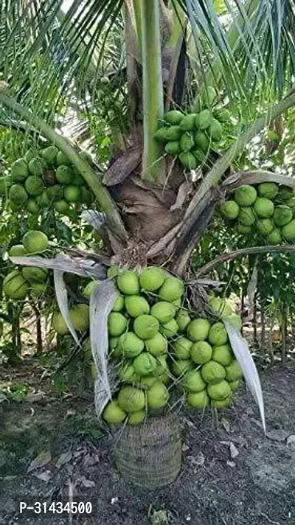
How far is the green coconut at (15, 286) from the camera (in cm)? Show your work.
Edge pixels: (16, 268), (16, 300)
True size ≈ 11.2 cm
Apparent size = 300 − 268 = 32 px
Focal length ≈ 550 px
Distance from the camera = focal length × true size / apparent size = 550 × 11.2 / 32 = 192.5 cm
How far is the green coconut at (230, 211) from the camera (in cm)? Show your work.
Edge pixels: (230, 200), (230, 220)
True size ≈ 7.1 cm
Apparent size = 220 − 200 = 20 px
Distance from the camera = focal length × true size / apparent size = 550 × 7.1 / 20 = 195.2 cm
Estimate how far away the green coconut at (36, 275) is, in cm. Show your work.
Edge pixels: (21, 272), (48, 274)
True size ≈ 9.0 cm
Apparent size = √((48 − 21)² + (274 − 272)²) = 27 px
Distance from the camera = focal length × true size / apparent size = 550 × 9.0 / 27 = 183.3 cm
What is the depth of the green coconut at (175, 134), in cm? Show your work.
Edge pixels: (165, 132), (183, 132)
True size ≈ 5.7 cm
Apparent size = 183 − 165 = 18 px
Distance from the camera = focal length × true size / apparent size = 550 × 5.7 / 18 = 174.2 cm
